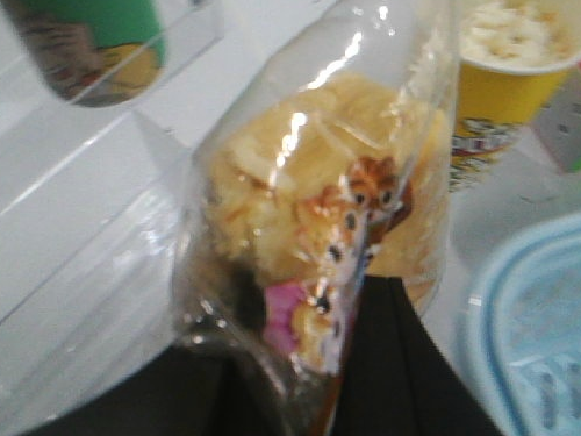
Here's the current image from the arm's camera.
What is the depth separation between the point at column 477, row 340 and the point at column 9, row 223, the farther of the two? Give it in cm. 24.9 cm
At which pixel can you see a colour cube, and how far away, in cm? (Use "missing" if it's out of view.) missing
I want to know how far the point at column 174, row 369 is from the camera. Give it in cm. 8.3 cm
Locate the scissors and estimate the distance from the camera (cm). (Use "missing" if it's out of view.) missing
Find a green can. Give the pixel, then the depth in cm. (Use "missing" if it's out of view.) column 74, row 5, 23.4 cm
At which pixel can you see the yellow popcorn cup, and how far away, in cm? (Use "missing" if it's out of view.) column 516, row 38, 34.5 cm
